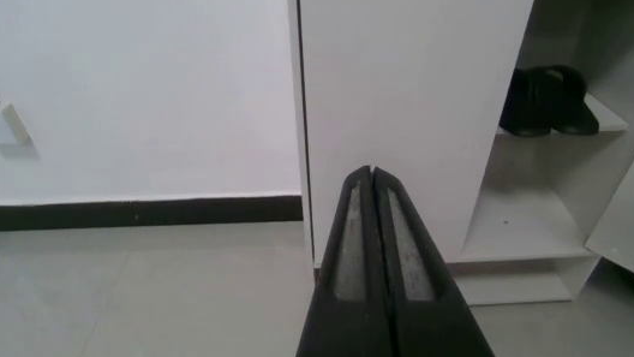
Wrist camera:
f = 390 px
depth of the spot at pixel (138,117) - 26.2 inches
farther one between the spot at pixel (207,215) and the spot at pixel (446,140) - The spot at pixel (207,215)
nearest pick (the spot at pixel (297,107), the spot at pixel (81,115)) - The spot at pixel (297,107)
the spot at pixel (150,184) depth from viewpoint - 29.0 inches
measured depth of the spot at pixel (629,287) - 25.8 inches
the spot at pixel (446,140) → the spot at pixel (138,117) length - 19.6 inches
